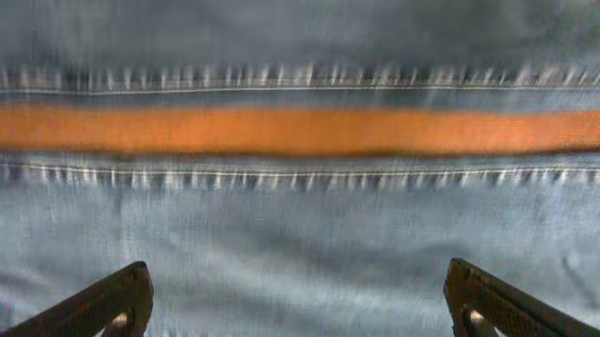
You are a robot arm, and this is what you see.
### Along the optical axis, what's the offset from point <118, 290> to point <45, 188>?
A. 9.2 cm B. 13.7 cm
B. 13.7 cm

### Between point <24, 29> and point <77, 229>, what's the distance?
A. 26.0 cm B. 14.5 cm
B. 14.5 cm

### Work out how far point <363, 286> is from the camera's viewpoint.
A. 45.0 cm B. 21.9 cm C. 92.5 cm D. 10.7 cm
B. 21.9 cm

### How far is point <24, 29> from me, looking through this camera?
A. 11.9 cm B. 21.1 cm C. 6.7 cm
B. 21.1 cm

